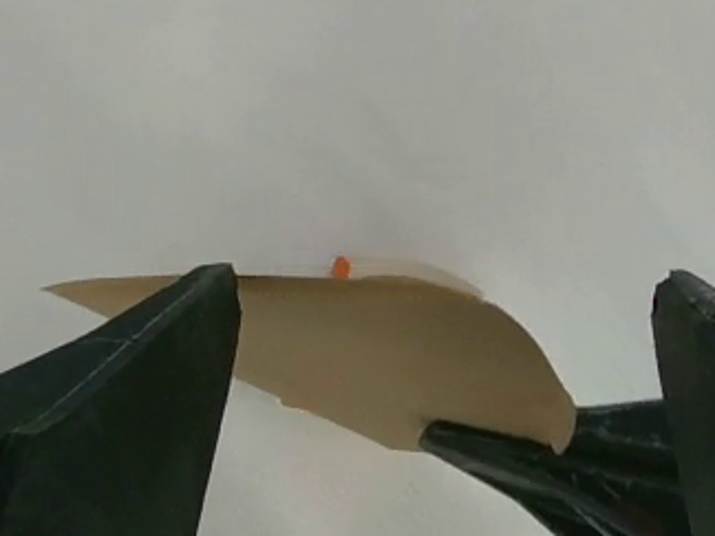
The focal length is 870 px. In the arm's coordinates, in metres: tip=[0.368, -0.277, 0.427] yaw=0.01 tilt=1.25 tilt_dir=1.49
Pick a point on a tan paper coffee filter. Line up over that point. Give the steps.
Tan paper coffee filter: at (382, 380)
Where the gripper would land: (273, 447)
Gap right in the picture ≈ 0.001 m
Gap up in the picture ≈ -0.008 m (measured in the arm's xy plane; from this camera angle, the point appears above the landing spot)
Picture right, in the arm's axes = (cos(yaw), sin(yaw)) = (cos(0.01), sin(0.01)) = (1.000, 0.010)
Picture up, in the arm's axes = (-sin(yaw), cos(yaw)) = (-0.010, 1.000)
Move = gap right × picture right + gap up × picture up = 0.001 × (1.000, 0.010) + (-0.008) × (-0.010, 1.000) = (0.001, -0.008) m
New position = tip + move = (0.368, -0.277) + (0.001, -0.008) = (0.369, -0.285) m
Distance to move = √(0.001² + (-0.008)²) = 0.008 m
Lined up before the move (within 0.02 m)? 0.008 < 0.02, so yes
